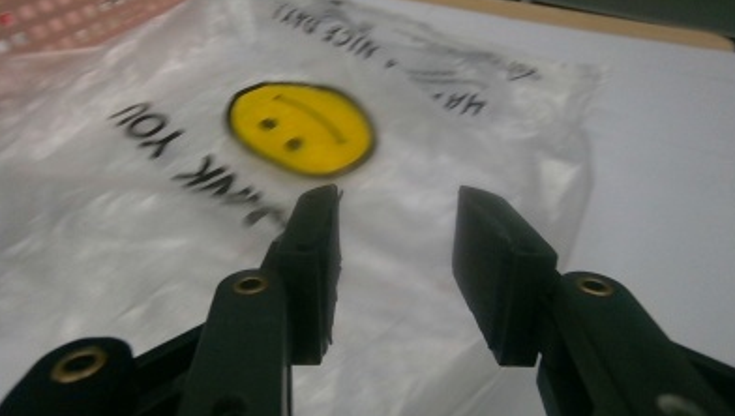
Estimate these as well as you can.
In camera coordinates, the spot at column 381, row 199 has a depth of 9.0 inches.
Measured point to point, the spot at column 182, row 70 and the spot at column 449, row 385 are 12.7 inches apart.
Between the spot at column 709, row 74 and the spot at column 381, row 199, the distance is 11.6 inches.
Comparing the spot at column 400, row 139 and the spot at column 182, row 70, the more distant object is the spot at column 182, row 70.
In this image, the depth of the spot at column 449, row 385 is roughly 6.4 inches.
